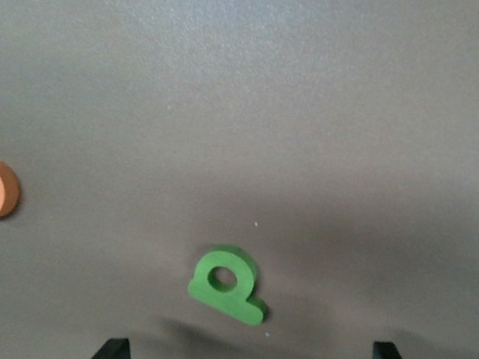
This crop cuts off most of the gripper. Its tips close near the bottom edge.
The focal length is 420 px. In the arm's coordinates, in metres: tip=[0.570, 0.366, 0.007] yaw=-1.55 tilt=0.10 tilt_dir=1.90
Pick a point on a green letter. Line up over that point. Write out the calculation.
Green letter: pixel (227, 284)
Going straight down, the gripper lands at: (259, 337)
Error right in the picture ~ -0.013 m
Error up in the picture ~ 0.023 m
Picture right, in the arm's axes = (cos(yaw), sin(yaw)) = (cos(-1.55), sin(-1.55)) = (0.021, -1.000)
Picture up, in the arm's axes = (-sin(yaw), cos(yaw)) = (1.000, 0.021)
Move = error right * picture right + error up * picture up = -0.013 * (0.021, -1.000) + 0.023 * (1.000, 0.021) = (0.023, 0.013) m
New position = tip + move = (0.570, 0.366) + (0.023, 0.013) = (0.593, 0.379) m
Distance to move = sqrt(0.023**2 + 0.013**2) = 0.026 m
Lined up before the move (within 0.02 m)? 0.026 >= 0.02, so no
